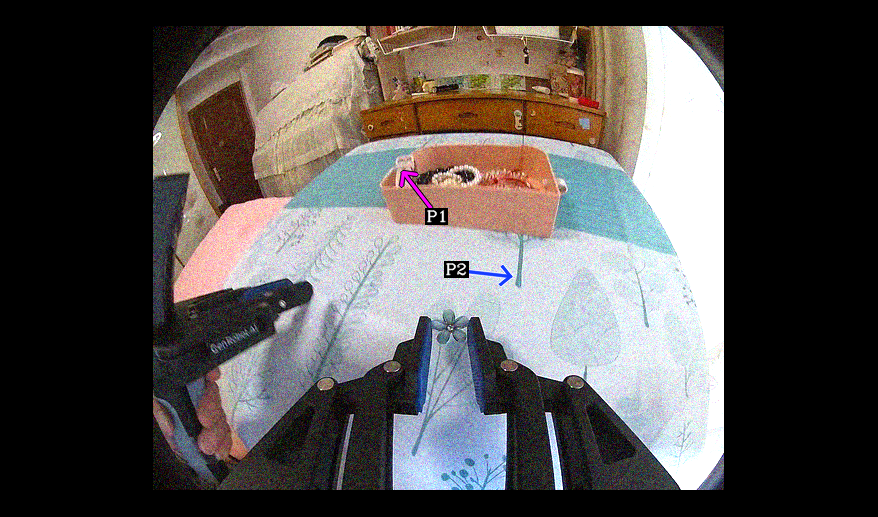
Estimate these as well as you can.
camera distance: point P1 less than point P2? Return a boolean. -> False
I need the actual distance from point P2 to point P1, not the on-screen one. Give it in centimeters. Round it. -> 17 centimeters
